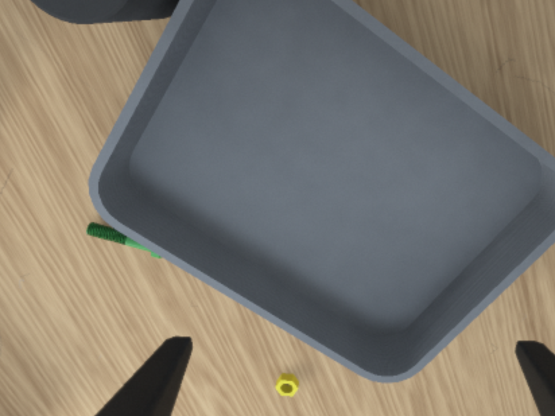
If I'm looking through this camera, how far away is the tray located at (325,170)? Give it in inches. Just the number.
7.2
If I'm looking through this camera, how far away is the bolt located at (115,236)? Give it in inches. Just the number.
8.0
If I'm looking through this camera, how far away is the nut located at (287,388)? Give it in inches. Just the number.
9.1
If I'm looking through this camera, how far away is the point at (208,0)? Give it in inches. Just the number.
6.1
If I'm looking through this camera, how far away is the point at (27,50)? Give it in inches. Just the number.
7.2
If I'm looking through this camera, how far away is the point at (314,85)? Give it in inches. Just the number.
6.7
